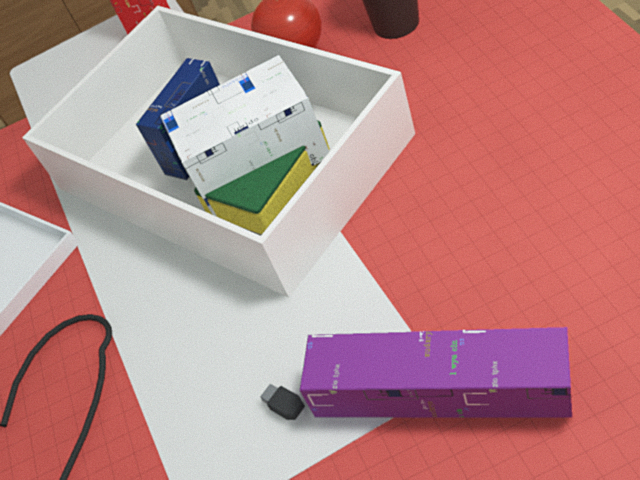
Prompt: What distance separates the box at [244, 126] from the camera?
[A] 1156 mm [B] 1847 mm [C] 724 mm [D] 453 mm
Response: C

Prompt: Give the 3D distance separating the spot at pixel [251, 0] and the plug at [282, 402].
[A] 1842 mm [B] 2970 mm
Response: A

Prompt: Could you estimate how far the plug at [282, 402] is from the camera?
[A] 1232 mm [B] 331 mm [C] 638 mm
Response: C

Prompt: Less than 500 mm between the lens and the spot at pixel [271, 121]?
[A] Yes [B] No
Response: B

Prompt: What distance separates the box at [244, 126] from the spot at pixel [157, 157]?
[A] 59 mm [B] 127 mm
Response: B

